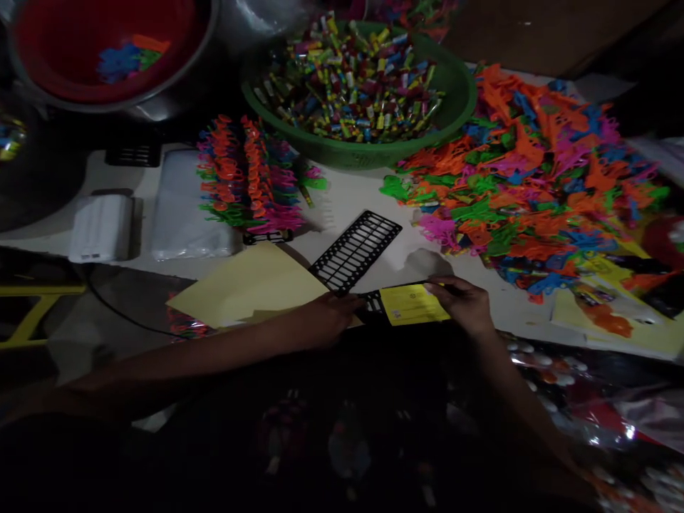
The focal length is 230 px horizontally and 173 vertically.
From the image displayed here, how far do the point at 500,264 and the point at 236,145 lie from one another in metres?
0.491

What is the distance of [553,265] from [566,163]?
246mm

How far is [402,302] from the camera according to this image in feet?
1.190

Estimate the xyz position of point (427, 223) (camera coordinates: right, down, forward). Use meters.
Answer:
(0.155, -0.079, 0.411)

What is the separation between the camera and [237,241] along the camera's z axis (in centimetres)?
38.3

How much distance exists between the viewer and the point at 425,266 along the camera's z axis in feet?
1.342

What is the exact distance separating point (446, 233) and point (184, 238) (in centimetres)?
44.3

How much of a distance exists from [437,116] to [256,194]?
398 mm

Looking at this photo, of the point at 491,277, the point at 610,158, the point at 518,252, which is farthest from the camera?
the point at 610,158

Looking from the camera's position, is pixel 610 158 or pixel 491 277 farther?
pixel 610 158

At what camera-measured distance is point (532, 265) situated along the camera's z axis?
1.303 feet

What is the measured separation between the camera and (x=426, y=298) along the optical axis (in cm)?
35.8

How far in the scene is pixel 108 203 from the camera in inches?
14.09

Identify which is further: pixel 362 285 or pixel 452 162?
pixel 452 162

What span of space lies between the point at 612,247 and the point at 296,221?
574 millimetres

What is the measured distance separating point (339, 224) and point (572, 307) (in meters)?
0.452

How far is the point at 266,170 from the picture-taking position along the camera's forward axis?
0.963ft

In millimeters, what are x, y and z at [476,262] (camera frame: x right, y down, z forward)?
(243, 14, 412)

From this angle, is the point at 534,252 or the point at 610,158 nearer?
the point at 534,252

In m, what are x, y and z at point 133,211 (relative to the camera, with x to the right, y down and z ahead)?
(-0.364, -0.104, 0.386)

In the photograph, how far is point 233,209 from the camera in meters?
0.291

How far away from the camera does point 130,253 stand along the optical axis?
14.40 inches

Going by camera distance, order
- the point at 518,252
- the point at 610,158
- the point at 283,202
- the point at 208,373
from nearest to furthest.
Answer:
1. the point at 208,373
2. the point at 283,202
3. the point at 518,252
4. the point at 610,158
